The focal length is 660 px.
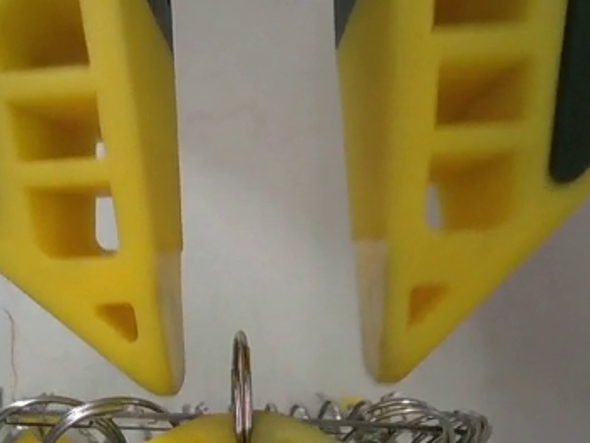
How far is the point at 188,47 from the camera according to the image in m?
0.322

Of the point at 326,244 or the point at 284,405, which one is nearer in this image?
the point at 284,405

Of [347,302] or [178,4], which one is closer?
[347,302]

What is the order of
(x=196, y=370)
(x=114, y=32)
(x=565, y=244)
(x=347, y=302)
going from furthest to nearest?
(x=565, y=244) → (x=347, y=302) → (x=196, y=370) → (x=114, y=32)

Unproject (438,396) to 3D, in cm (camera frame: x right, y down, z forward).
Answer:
(6.0, 7.4, 28.7)

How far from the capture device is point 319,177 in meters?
0.312

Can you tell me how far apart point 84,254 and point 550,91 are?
61mm

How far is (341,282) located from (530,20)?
0.225 metres

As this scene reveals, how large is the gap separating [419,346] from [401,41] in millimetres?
39

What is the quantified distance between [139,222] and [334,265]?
222 millimetres

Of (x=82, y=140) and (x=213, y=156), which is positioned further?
(x=213, y=156)

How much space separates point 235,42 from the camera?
0.328 metres

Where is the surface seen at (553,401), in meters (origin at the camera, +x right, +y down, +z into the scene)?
(0.112, 0.078, 0.297)

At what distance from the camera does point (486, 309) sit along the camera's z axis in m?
0.306

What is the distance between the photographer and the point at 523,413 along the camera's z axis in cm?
29.2

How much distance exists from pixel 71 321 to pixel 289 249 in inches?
8.45

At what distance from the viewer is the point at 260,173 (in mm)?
306

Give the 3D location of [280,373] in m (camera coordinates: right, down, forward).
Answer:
(-0.006, 0.063, 0.277)

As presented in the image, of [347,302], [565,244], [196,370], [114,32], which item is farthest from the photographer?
[565,244]

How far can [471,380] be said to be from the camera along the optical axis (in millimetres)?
293

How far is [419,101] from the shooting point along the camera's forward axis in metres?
0.078

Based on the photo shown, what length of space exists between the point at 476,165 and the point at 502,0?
0.067 feet

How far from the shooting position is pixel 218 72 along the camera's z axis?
0.320 metres
